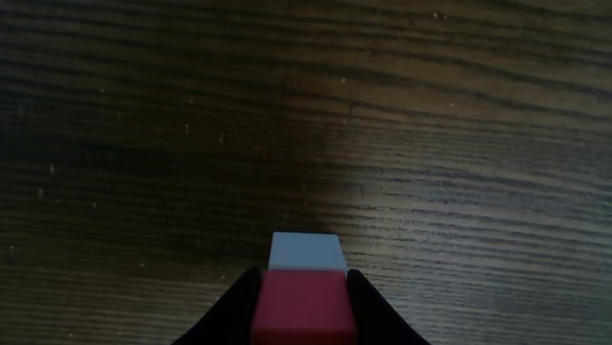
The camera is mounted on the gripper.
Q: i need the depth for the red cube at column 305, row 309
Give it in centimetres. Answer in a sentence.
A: The red cube at column 305, row 309 appears at a camera distance of 7.7 centimetres.
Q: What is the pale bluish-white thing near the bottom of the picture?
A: It looks like a small, plain block.
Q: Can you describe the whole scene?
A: A dark, dimly lit wooden surface with visible grain fills most of the view. At the bottom edge, a dark red block-like object sits between black gripper parts, with a pale bluish-white block just beyond it. The rest of the surface looks empty.
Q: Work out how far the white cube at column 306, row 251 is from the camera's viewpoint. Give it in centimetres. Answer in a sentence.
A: From where the picture was taken, the white cube at column 306, row 251 is about 10.8 centimetres away.
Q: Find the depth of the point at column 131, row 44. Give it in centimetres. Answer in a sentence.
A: The point at column 131, row 44 sits 10.8 centimetres from the camera.
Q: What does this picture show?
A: It shows a dark wood-grain surface seen from above, with a red block and a pale block near a black gripper at the bottom.
